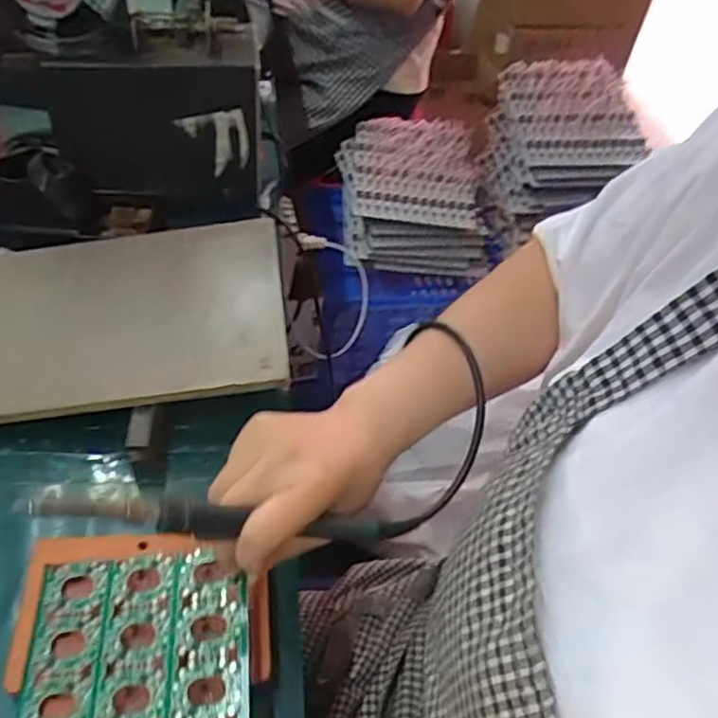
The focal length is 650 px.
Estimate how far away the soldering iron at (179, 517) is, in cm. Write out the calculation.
Edges: (37, 494), (377, 540)
Real span across the view ≈ 16.5 cm
Span in pixels = sqrt((377 - 37)^2 + (540 - 494)^2) = 343 px
Depth = focal length * real span / span in pixels = 650 * 16.5 / 343 = 31.3 cm
